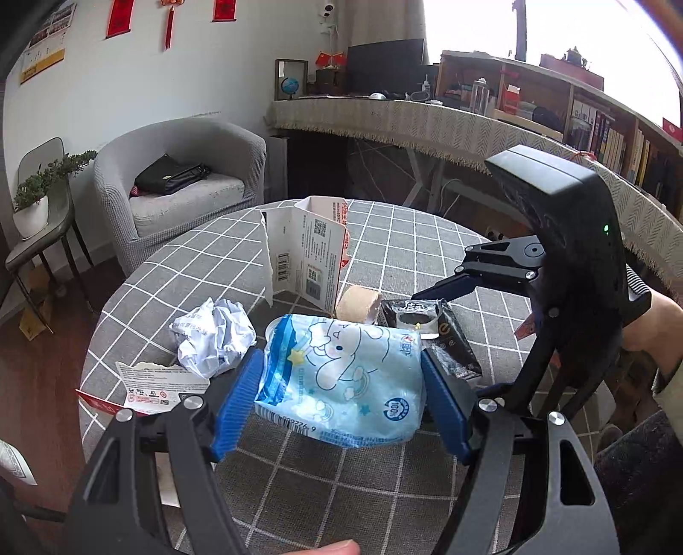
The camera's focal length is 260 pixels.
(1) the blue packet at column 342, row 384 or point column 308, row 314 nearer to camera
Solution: the blue packet at column 342, row 384
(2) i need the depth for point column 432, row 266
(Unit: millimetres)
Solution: ~266 millimeters
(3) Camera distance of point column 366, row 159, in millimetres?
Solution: ~1561 millimeters
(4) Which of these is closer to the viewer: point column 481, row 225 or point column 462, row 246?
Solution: point column 462, row 246
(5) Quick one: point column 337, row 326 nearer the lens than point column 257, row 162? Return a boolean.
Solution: true
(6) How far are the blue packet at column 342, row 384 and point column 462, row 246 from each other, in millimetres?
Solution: ~270 millimeters
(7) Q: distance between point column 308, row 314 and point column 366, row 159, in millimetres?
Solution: ~1598 millimeters
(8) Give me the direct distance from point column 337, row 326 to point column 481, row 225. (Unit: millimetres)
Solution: ~1133 millimeters
